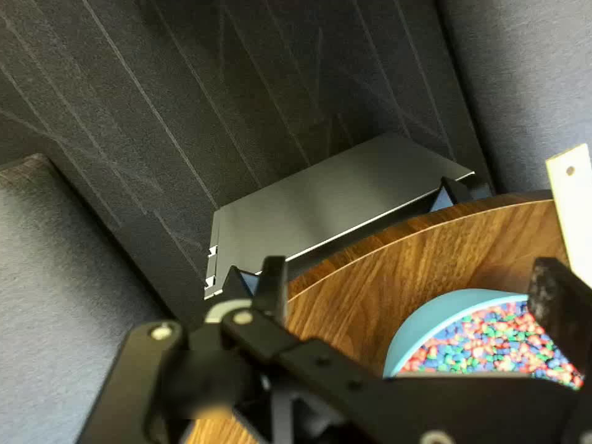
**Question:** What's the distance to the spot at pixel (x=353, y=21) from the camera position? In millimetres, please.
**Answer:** It's 1031 mm away.

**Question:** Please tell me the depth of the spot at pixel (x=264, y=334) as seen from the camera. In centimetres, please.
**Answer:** 10.7 cm.

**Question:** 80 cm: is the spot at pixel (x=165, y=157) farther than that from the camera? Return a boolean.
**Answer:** True

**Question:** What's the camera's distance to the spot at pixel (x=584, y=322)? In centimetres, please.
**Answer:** Its depth is about 12.2 cm.

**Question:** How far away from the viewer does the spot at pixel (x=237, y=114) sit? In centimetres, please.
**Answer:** I'd say 107.8 cm.

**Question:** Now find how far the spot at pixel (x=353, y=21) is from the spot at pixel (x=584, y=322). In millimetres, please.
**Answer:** Estimated: 1032 mm.

